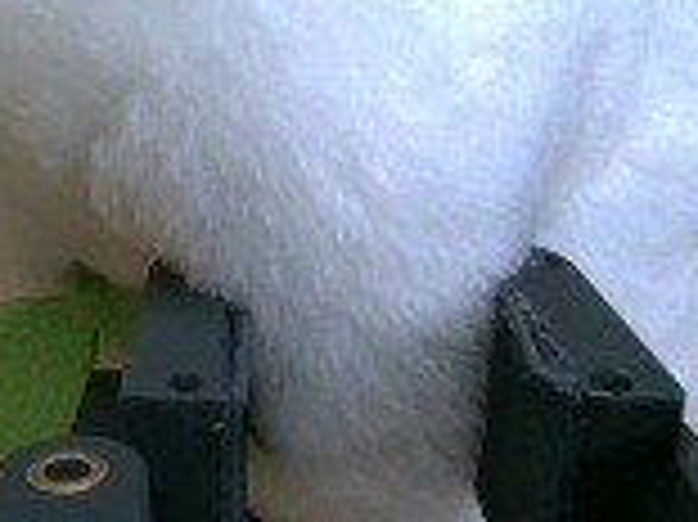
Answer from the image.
Query: What is the direct line distance between the spot at (x=362, y=51) and the green leaf tag at (x=20, y=375) in millimeters?
Result: 53 mm.
Query: What is the distance between the camera and the spot at (x=695, y=38) in millimeters?
Result: 112 mm.
Query: Say how far the spot at (x=398, y=402) is from the spot at (x=677, y=92). Give it in millimeters.
Result: 49 mm.
Query: How far away does the green leaf tag at (x=20, y=375) sit from the point where this was shot in millimeters?
Result: 109 mm.
Query: Work out how far the spot at (x=128, y=83) is from the camera's viewpoint. Give it in millimeters.
Result: 100 mm.
Query: Distance of the spot at (x=398, y=402) from the lens in millimeters?
Result: 93 mm.
Query: At what distance from the camera does the spot at (x=677, y=92) appear in millimeters?
Result: 112 mm.
Query: How far are the spot at (x=317, y=380) and the spot at (x=695, y=38) from each other in millimeters?
Result: 57 mm.
